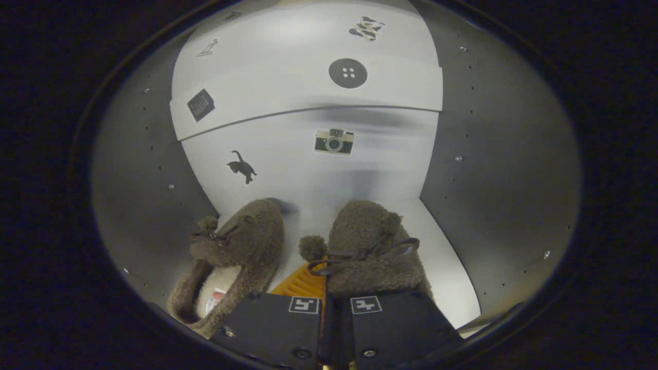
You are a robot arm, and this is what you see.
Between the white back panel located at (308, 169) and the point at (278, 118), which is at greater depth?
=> The white back panel located at (308, 169).
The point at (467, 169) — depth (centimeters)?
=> About 13.9 centimeters.
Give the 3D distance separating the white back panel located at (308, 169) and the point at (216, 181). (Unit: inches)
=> About 5.4 inches.
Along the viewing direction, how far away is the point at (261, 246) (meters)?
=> About 0.135 meters.
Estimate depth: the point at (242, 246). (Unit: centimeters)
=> About 12.0 centimeters.
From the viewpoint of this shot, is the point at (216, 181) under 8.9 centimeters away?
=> No.
